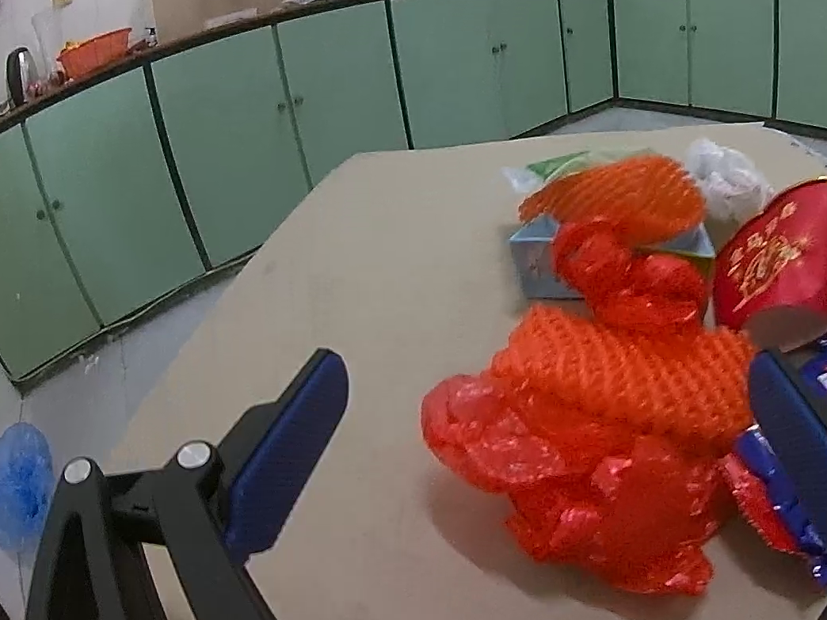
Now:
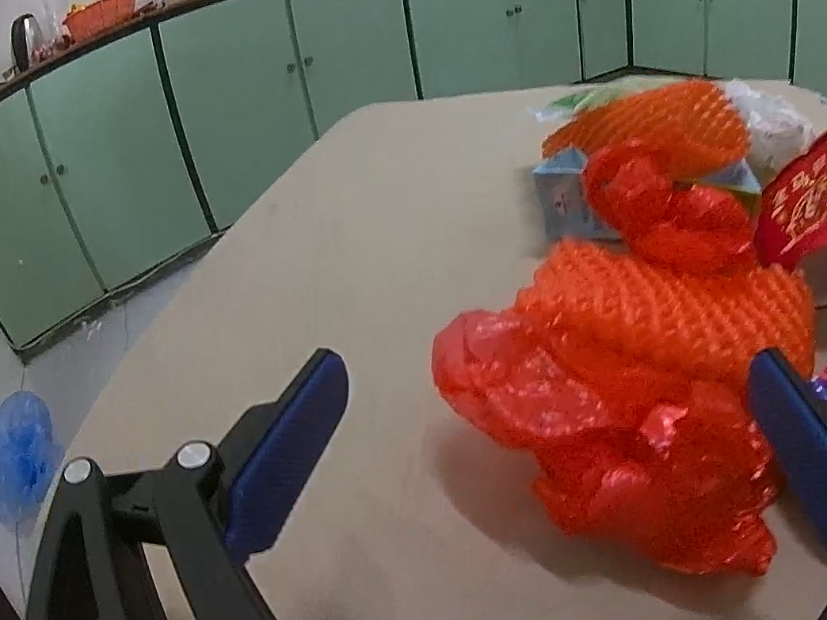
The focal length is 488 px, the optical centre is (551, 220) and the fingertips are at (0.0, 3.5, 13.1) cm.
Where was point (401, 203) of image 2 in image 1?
[392, 262]
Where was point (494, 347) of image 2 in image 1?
[471, 409]
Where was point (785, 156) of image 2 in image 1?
[744, 214]
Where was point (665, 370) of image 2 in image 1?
[617, 426]
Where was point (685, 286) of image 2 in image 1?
[638, 349]
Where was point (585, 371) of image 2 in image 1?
[547, 429]
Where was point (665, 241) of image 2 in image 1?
[622, 308]
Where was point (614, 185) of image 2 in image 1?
[576, 260]
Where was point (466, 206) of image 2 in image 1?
[451, 265]
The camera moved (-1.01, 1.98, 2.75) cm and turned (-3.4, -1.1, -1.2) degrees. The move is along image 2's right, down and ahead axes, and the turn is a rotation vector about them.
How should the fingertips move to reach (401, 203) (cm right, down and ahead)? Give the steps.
Same point in image 1: (392, 262)
Lens distortion: small
With the camera's turn undone = (392, 262) rotated by (3.4, 1.1, 1.2) degrees = (402, 230)
Shift in y = 230 - 203 = 27 px
Pixels from centre = 230 - 220 = 10 px
Depth = (focal length * move down - pixels from centre * move ahead) / shift = (488 * 1.98 - 10 * 2.75) / 27 = (966.24 - 27.5) / 27 = 938.74 / 27 = 34.8 cm
Right of the camera ≈ -11.0 cm
Down from the camera ≈ -1.2 cm
From the fingertips = (right, down, depth) - fingertips = (-11.0, -1.2, 34.8) - (0.0, 3.5, 13.1) = (-11.0, -4.7, 21.7) cm
Between the fingers? no
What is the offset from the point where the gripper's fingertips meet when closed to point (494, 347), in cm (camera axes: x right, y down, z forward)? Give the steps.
Same point in image 1: (471, 409)
Lens distortion: too large to triangulate
Estimated depth ≈ 14.4 cm
Right of the camera = (x - centre x) * depth / focal length = (494 - 551) * 14.4 / 488 = -1.7 cm
Down from the camera = (y - centre y) * depth / focal length = (347 - 220) * 14.4 / 488 = 3.7 cm
From the fingertips = (right, down, depth) - fingertips = (-1.7, 3.7, 14.4) - (0.0, 3.5, 13.1) = (-1.7, 0.2, 1.3) cm
Between the fingers? maybe
